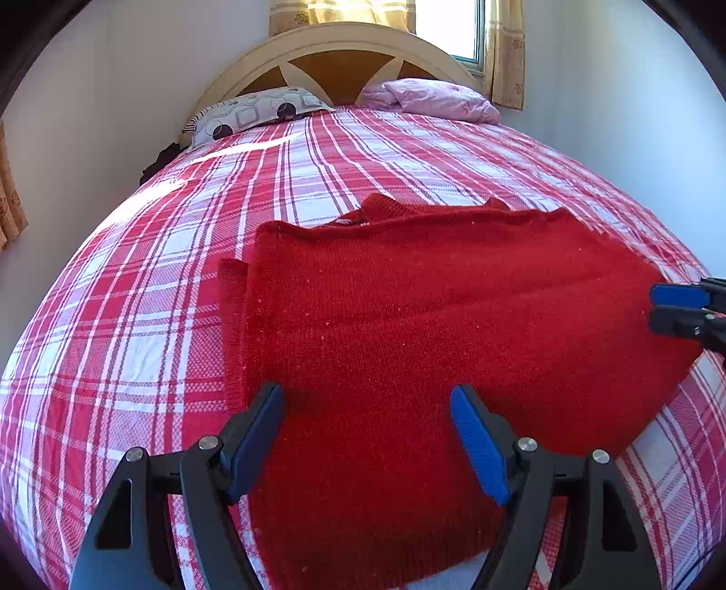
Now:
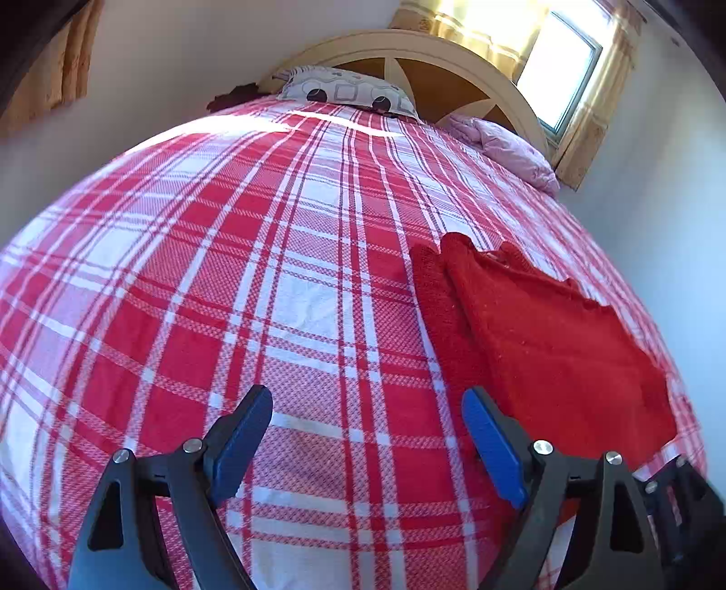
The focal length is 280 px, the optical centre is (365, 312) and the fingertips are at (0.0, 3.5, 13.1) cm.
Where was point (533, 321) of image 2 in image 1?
[376, 282]
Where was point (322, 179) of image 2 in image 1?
[185, 227]
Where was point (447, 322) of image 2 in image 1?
[228, 336]
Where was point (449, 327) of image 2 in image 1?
[230, 340]
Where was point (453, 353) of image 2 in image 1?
[227, 368]
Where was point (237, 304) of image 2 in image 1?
[103, 375]
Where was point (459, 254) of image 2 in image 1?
[258, 248]
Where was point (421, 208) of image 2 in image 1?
[274, 206]
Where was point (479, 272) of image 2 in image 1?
[299, 254]
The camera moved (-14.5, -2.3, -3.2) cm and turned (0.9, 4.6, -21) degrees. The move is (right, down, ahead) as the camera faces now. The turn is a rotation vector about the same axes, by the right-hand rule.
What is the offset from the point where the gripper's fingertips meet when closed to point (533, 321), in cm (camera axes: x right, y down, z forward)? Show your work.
Same point in image 1: (376, 282)
Lens distortion: too large to triangulate
Depth by eye ≈ 21.4 cm
Right of the camera ≈ 14.8 cm
Down from the camera ≈ 0.7 cm
From the fingertips = (right, down, depth) − fingertips = (14.8, 0.7, 21.4) − (0.0, 3.5, 13.1) = (14.8, -2.8, 8.3) cm
Between the fingers? no
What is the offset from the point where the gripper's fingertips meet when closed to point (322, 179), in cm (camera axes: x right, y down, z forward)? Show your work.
Same point in image 1: (185, 227)
Lens distortion: too large to triangulate
Depth by eye ≈ 30.4 cm
Right of the camera ≈ -5.1 cm
Down from the camera ≈ -15.9 cm
From the fingertips = (right, down, depth) − fingertips = (-5.1, -15.9, 30.4) − (0.0, 3.5, 13.1) = (-5.1, -19.4, 17.3) cm
Between the fingers? no
